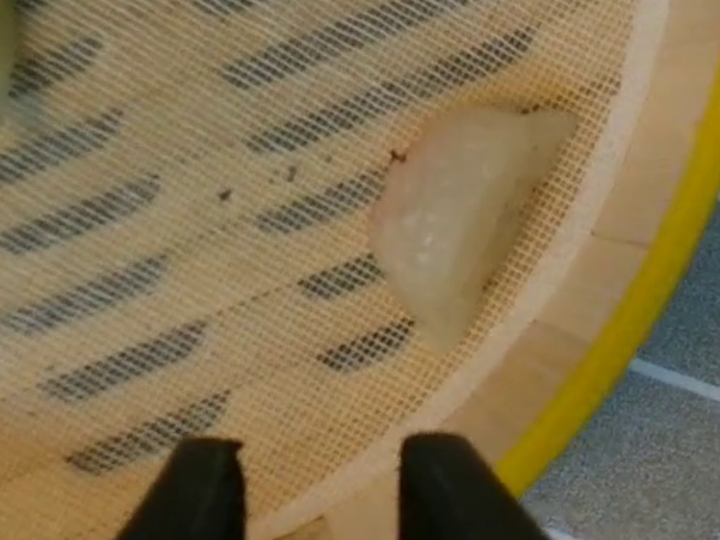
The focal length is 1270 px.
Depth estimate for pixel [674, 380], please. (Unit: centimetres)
27.7 centimetres.
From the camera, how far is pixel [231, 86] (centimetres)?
22.8 centimetres.
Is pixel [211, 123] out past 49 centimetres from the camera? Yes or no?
No.
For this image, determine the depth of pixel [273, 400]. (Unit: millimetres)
236 millimetres.
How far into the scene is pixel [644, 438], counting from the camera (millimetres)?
276 millimetres.
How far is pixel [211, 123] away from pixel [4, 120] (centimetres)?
3.7 centimetres.
